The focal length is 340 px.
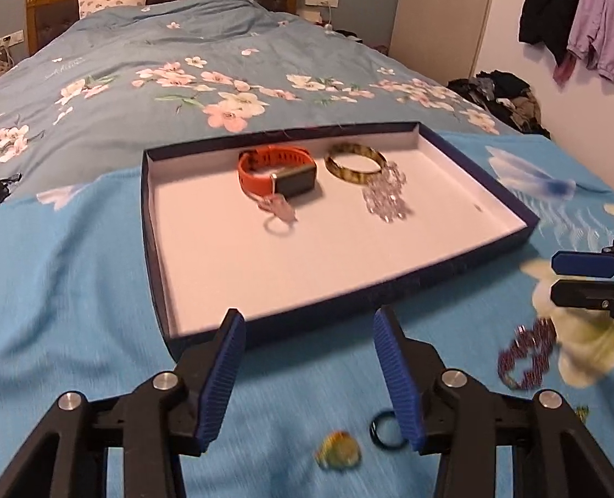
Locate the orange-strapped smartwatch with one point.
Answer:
[278,173]

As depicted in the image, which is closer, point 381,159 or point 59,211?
point 59,211

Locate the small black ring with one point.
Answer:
[385, 430]

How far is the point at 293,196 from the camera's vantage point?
10.66 inches

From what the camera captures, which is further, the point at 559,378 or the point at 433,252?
the point at 433,252

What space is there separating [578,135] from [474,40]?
0.881m

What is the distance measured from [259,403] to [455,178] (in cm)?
29.1

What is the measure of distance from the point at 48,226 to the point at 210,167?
0.152 metres

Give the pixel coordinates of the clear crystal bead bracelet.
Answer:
[386, 200]

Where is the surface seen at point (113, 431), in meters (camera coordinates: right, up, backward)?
(-0.047, -0.045, -0.064)

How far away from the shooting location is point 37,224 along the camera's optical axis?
0.216 metres

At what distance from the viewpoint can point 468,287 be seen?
0.733 feet

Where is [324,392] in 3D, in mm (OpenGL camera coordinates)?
(9, -74, -163)

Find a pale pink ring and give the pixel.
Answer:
(279, 219)

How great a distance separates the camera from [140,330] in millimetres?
173

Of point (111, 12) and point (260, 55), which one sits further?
point (111, 12)

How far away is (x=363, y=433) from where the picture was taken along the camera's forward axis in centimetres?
14.8

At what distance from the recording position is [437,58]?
75.44 inches

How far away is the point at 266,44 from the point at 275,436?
123.2 cm

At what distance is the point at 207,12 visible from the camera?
1374 millimetres

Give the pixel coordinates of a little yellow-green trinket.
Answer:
(338, 450)

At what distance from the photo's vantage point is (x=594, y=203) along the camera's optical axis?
0.346m

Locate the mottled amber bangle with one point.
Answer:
[356, 162]
